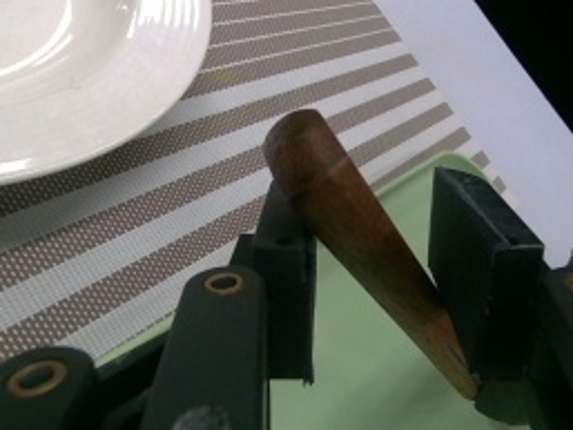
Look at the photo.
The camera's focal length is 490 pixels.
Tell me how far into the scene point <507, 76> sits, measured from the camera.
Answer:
43 centimetres
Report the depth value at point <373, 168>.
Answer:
28 centimetres
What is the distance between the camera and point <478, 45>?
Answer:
43 centimetres
